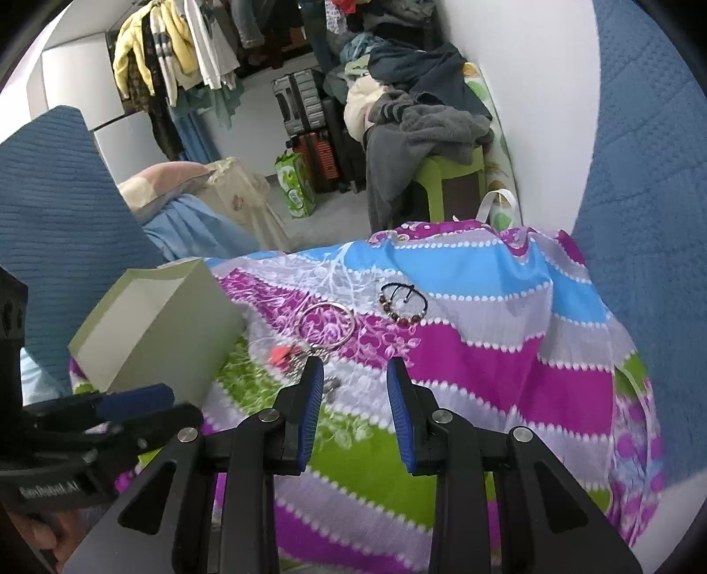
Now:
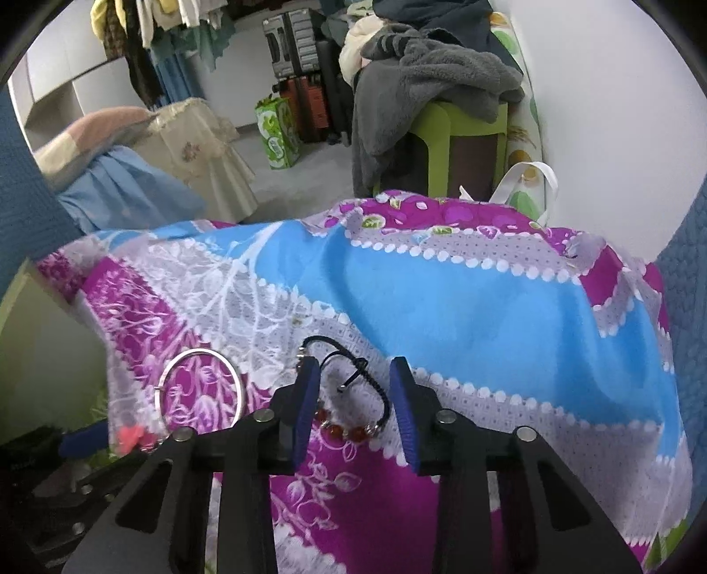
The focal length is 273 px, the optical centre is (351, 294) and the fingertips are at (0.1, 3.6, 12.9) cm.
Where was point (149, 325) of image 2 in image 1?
[274, 302]
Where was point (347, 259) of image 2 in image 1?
[395, 254]
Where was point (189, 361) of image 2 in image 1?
[315, 310]
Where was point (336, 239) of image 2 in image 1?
[388, 245]
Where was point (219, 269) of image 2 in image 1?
[322, 266]
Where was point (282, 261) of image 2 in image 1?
[361, 258]
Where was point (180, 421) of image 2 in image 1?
[315, 337]
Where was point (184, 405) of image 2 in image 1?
[317, 330]
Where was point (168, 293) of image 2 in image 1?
[284, 283]
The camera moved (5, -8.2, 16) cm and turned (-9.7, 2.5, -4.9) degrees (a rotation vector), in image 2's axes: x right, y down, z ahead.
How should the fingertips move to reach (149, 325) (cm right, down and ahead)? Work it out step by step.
In image 1: (274, 302)
Lens distortion: too large to triangulate
Estimated depth ≈ 17.5 cm
Right of the camera ≈ -16.3 cm
Down from the camera ≈ 2.5 cm
From the fingertips = (right, down, depth) − fingertips = (-16.3, 2.5, 17.5) − (0.1, 3.6, 12.9) = (-16.4, -1.1, 4.6) cm
Between the fingers? no
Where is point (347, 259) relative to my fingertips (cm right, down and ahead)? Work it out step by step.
In image 1: (395, 254)
Lens distortion: small
Corrected for the turn = (395, 254) rotated by (9.7, -2.5, 4.9) degrees = (390, 209)
Shift in y = 209 − 259 = -50 px
Pixels from centre = 209 − 294 = -85 px
Depth = (focal length × move down − pixels from centre × move ahead) ÷ shift = (273 × (-8.2) − (-85) × 16) ÷ (-50) = (-2238.6 − (-1360)) ÷ (-50) = -878.6 ÷ (-50) = 17.6 cm
Right of the camera = (x − centre x) × depth ÷ focal length = (347 − 351) × 17.6 ÷ 273 = -0.3 cm
Down from the camera = (y − centre y) × depth ÷ focal length = (259 − 294) × 17.6 ÷ 273 = -2.3 cm
From the fingertips = (right, down, depth) − fingertips = (-0.3, -2.3, 17.6) − (0.1, 3.6, 12.9) = (-0.4, -5.9, 4.7) cm
Between the fingers? no
